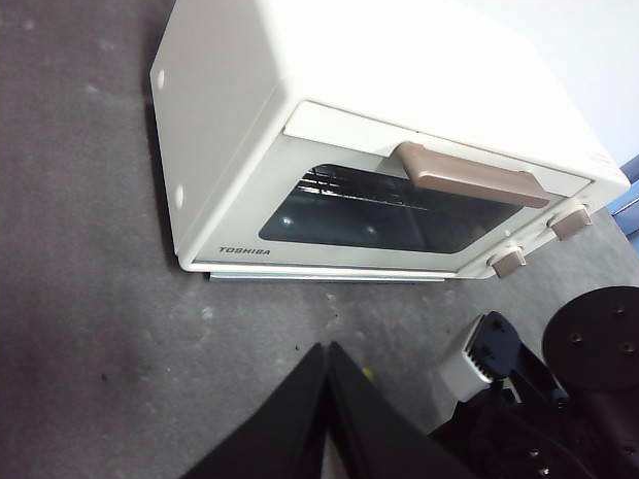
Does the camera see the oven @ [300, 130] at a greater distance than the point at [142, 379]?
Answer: No.
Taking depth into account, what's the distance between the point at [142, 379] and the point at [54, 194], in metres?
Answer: 0.155 metres.
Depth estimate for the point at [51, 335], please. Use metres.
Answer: 0.298 metres.
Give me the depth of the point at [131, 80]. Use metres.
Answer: 0.461 metres.
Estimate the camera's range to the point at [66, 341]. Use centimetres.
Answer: 30.1 centimetres.
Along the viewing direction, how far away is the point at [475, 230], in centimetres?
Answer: 43.5 centimetres.
